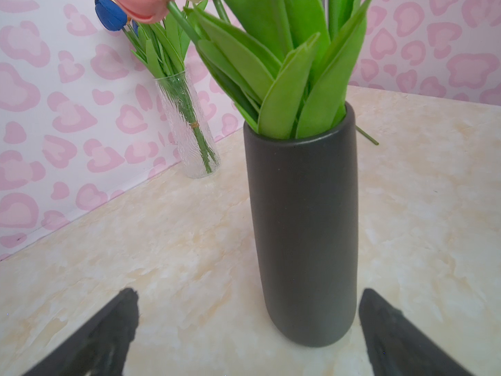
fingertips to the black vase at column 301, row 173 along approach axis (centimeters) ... 5.2
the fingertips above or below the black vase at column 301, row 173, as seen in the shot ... below
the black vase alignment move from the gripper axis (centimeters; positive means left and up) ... [-3.2, 2.9]
